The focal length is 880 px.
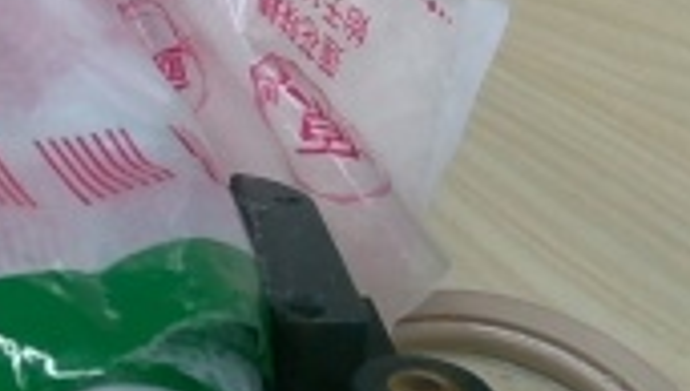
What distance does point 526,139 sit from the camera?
0.997 feet

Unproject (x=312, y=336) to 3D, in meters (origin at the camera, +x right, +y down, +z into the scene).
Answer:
(-0.003, 0.013, 0.082)

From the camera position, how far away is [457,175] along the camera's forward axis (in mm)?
294

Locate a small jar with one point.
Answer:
[583,376]

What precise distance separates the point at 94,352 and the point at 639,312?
21.6cm

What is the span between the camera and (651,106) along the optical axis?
0.311 metres

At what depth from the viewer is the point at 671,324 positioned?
0.258m

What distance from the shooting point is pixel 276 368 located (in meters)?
0.082

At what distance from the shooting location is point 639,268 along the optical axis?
27.1cm

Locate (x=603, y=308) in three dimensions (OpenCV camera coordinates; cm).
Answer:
(6.8, 3.1, 26.2)

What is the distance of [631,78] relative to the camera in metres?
0.320

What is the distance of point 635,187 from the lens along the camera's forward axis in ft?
0.949
